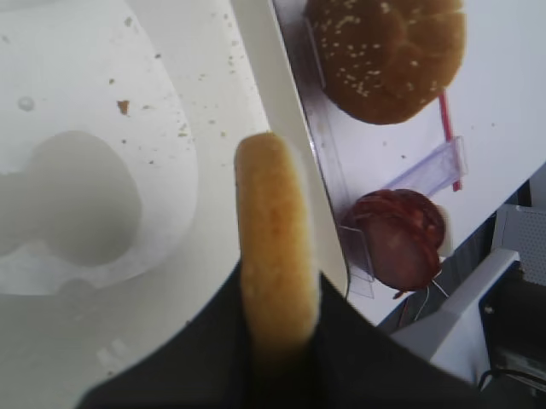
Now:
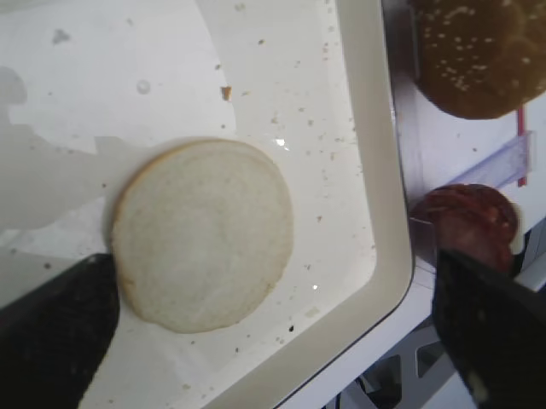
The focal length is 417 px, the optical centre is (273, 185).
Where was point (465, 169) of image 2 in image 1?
[395, 177]
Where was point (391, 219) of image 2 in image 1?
[317, 228]
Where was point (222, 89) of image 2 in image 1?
[118, 103]
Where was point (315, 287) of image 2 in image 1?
hidden
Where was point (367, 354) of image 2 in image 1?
hidden
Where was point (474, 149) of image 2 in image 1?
[403, 156]
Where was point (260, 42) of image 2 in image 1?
[157, 56]
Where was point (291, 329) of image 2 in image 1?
hidden
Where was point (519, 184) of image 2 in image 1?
[455, 188]
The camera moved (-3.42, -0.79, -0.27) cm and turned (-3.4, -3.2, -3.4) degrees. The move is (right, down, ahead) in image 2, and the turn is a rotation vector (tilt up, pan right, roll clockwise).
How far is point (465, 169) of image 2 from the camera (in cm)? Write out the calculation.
Match in image 1: (395, 177)
Lens distortion: small
With the camera's turn undone = (395, 177) rotated by (3.4, 3.2, 3.4) degrees = (422, 160)
Parallax in x = 422 - 465 = -43 px
Pixels from centre = 422 - 273 = 149 px
Depth = (focal length * move right - pixels from centre * move ahead) / parallax = (417 * (-3.42) - 149 * (-0.27)) / (-43) = (-1426.14 - (-40.23)) / (-43) = -1385.91 / (-43) = 32.2 cm
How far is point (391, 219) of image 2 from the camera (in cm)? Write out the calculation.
Match in image 1: (317, 228)
Lens distortion: small
With the camera's turn undone = (317, 228) rotated by (3.4, 3.2, 3.4) degrees = (339, 207)
Parallax in x = 339 - 391 = -52 px
Pixels from centre = 339 - 273 = 66 px
Depth = (focal length * move right - pixels from centre * move ahead) / parallax = (417 * (-3.42) - 66 * (-0.27)) / (-52) = (-1426.14 - (-17.82)) / (-52) = -1408.32 / (-52) = 27.1 cm
